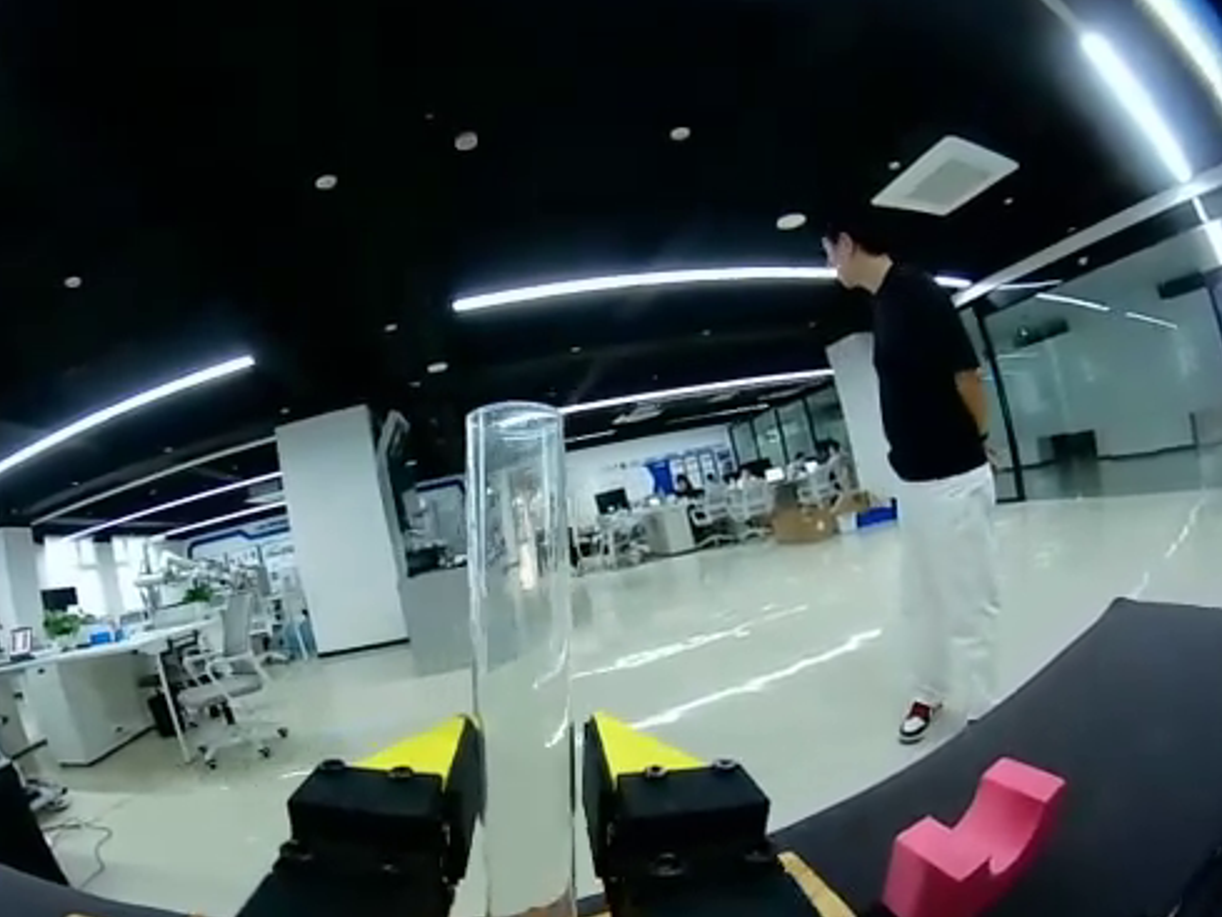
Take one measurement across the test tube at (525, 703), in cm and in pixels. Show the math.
True size ~ 2.0 cm
Edge pixels: (475, 705), (567, 702)
Apparent size = sqrt((567 - 475)**2 + (705 - 702)**2) = 92 px
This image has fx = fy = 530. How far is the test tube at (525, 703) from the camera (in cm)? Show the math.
Distance from the camera = focal length * true size / apparent size = 530 * 2.0 / 92 = 11.5 cm
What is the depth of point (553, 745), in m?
0.11
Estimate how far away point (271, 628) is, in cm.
466.5
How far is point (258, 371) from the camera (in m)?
3.78
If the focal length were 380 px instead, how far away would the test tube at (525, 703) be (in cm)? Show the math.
Distance from the camera = focal length * true size / apparent size = 380 * 2.0 / 92 = 8.3 cm
